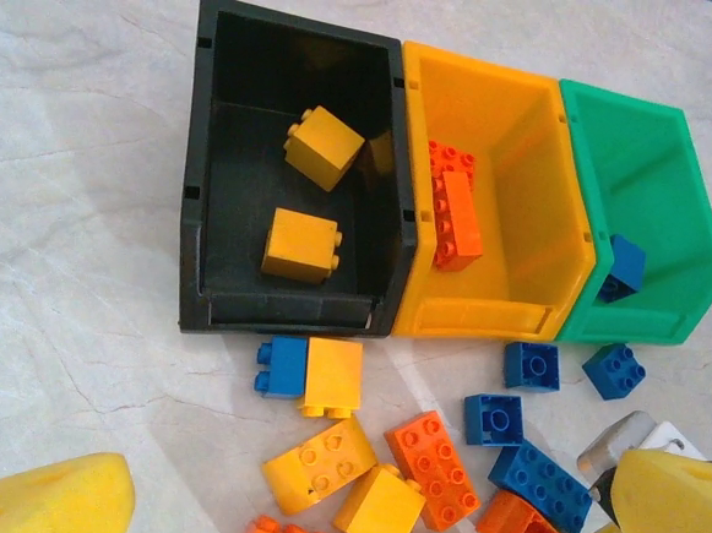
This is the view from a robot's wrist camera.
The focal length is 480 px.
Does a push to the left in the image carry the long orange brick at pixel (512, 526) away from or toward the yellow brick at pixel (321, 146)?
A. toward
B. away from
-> A
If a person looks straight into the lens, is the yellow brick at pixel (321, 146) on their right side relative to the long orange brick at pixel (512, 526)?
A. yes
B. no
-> A
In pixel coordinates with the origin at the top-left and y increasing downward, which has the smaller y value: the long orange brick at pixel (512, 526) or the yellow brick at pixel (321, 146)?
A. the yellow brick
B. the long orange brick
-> A
